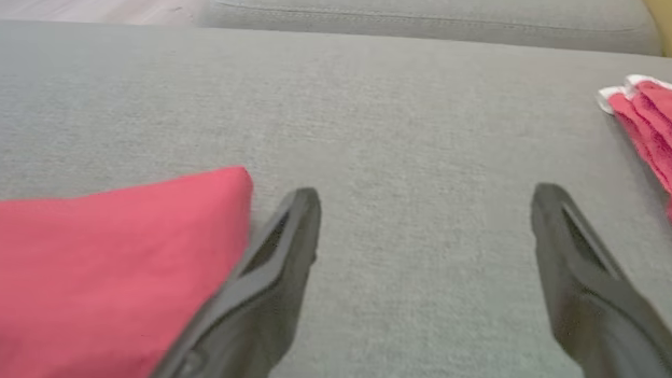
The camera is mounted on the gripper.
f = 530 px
Along the viewing direction, how far away is the point at <14, 355>? Measure in mm. Roughly is fine. Answer in a sentence.
The point at <14, 355> has a depth from the camera of 173 mm.

Along the viewing direction, how far away is the point at <548, 79>? Measure in mm. Roughly is fine. Answer in a sentence.
The point at <548, 79> has a depth from the camera of 361 mm.

Along the viewing direction, how far away is the point at <465, 192>? Measure in mm. Roughly is fine. Answer in a sentence.
The point at <465, 192> has a depth from the camera of 263 mm.

Along the viewing direction, how far away is the point at <112, 277>? Measure in mm. Roughly is fine. Answer in a sentence.
The point at <112, 277> has a depth from the camera of 194 mm.

Along the viewing direction, how far away is the point at <481, 89>? Measure in mm. Roughly is fine. Answer in a sentence.
The point at <481, 89> has a depth from the camera of 344 mm.

Along the viewing direction, how far away is the point at <309, 83>? Measure in mm. Roughly is fine. Answer in a sentence.
The point at <309, 83> has a depth from the camera of 353 mm.

